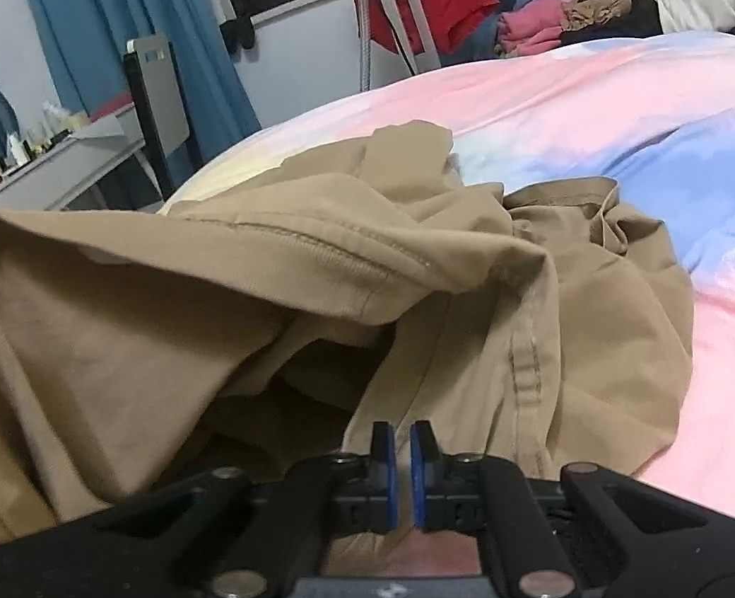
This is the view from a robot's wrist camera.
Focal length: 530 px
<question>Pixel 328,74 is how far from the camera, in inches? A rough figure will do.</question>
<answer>The depth is 70 in.</answer>
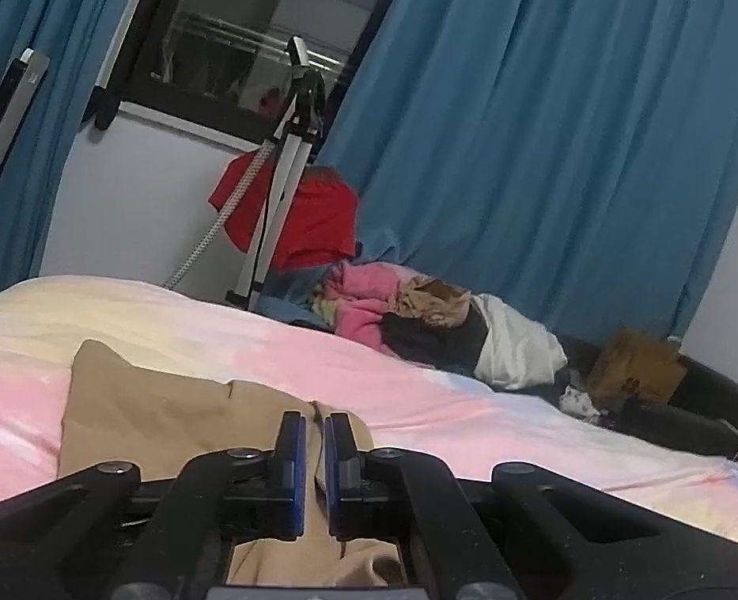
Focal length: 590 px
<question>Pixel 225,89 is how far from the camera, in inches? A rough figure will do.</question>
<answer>The depth is 75 in.</answer>
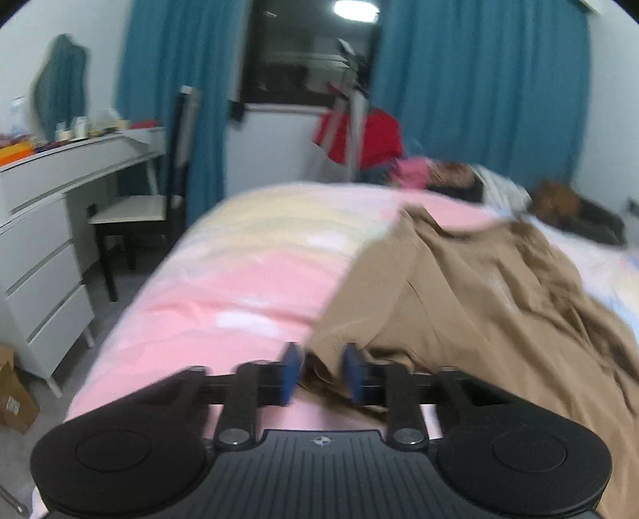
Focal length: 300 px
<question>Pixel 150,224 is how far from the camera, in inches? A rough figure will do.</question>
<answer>The depth is 43 in.</answer>
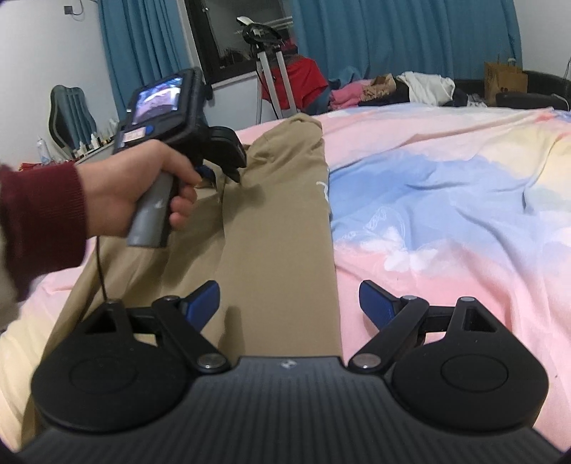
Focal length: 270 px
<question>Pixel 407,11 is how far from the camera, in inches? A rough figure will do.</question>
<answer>The depth is 45 in.</answer>
